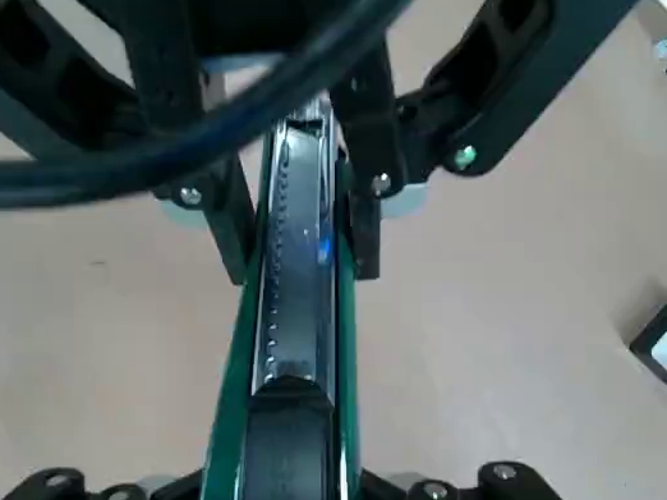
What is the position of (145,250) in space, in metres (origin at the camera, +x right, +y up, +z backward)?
(-0.206, 0.000, -0.535)

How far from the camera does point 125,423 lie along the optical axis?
519mm

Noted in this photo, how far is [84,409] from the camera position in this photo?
0.519 meters

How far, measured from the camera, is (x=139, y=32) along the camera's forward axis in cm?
8.6

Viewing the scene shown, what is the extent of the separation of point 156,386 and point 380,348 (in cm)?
24.5

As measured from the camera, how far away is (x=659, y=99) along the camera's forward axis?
22.25 inches

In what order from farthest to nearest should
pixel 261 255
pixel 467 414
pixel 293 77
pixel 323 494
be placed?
pixel 467 414
pixel 261 255
pixel 323 494
pixel 293 77

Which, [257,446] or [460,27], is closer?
[257,446]

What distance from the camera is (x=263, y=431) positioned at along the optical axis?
113 mm

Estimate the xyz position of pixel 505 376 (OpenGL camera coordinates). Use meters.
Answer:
(0.187, -0.138, -0.538)

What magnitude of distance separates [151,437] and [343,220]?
462mm

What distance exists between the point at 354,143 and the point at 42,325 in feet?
1.750

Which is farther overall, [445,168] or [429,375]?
[429,375]

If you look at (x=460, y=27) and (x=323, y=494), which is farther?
(x=460, y=27)

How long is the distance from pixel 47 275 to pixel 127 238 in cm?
9.5

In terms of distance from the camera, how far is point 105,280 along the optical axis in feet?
1.743

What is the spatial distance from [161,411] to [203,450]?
2.45 inches

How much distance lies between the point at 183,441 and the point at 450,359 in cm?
30.1

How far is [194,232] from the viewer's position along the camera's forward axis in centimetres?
53.8

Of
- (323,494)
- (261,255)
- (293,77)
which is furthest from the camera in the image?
(261,255)

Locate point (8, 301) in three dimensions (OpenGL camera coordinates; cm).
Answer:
(-35.5, -5.6, -52.6)

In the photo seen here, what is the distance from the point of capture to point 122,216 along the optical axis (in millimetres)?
537

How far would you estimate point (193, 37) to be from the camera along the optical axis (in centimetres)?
9.2
